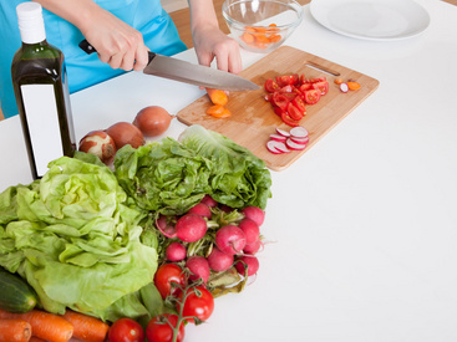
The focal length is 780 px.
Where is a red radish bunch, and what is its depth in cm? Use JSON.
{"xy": [214, 238], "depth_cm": 107.5}
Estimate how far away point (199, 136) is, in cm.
120.5
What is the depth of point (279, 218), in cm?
119.0
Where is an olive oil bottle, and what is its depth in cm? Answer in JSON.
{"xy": [41, 92], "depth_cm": 109.2}
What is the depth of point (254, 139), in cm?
134.6
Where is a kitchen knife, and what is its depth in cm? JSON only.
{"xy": [189, 72], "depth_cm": 139.9}
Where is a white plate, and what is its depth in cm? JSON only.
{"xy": [369, 14], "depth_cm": 177.8}
